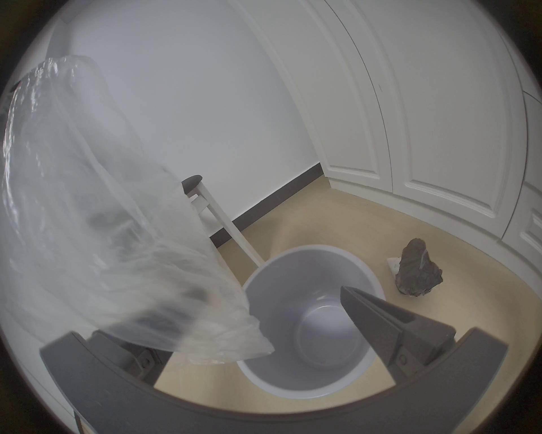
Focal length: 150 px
further back: the spot at (356,189) or the spot at (210,162): The spot at (210,162).
the spot at (270,324) → the spot at (356,189) length: 64.4 centimeters.
camera proximity the spot at (351,167) vs the spot at (270,324): The spot at (270,324).
the spot at (328,259) depth from viewpoint: 23.9 centimeters.
the spot at (249,259) depth estimate: 68.0 centimeters.
